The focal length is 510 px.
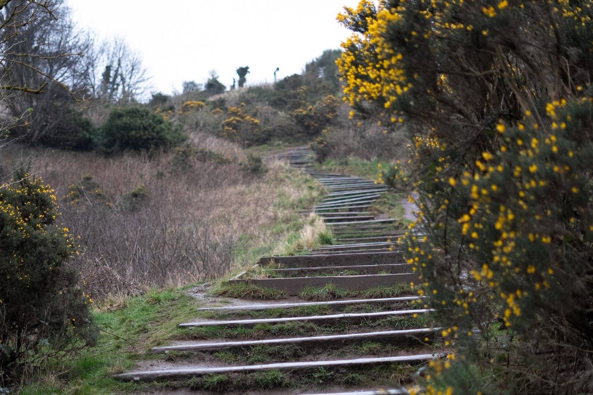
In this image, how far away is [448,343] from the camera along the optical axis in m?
3.23

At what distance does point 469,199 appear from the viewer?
9.73 ft

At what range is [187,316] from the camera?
21.1 feet

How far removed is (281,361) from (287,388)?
1.65 feet

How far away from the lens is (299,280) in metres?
7.21

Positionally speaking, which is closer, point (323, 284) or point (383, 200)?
point (323, 284)

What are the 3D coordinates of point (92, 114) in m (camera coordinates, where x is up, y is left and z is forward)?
(4.16, 10.24, 25.58)

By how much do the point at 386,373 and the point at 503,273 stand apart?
2.17m

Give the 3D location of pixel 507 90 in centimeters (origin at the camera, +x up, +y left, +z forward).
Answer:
(80, -157, 380)

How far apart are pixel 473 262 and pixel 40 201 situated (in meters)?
4.73

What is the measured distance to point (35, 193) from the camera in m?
5.69

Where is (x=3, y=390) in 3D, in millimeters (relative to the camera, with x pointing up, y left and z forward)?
(-1780, 2697, 4699)

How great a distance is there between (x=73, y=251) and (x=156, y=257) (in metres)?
4.54

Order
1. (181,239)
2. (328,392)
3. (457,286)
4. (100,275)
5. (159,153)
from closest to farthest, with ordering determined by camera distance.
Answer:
1. (457,286)
2. (328,392)
3. (100,275)
4. (181,239)
5. (159,153)

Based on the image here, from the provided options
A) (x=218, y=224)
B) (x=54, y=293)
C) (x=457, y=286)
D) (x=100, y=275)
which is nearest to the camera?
(x=457, y=286)

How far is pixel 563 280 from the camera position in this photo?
2553 millimetres

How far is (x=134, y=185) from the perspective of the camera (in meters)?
18.6

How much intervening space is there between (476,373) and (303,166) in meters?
22.5

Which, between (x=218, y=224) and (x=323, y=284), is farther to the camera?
(x=218, y=224)

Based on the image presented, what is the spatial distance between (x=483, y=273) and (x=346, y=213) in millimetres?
12826

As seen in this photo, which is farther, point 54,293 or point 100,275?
point 100,275

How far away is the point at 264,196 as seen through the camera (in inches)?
763

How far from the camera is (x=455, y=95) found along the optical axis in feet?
11.9
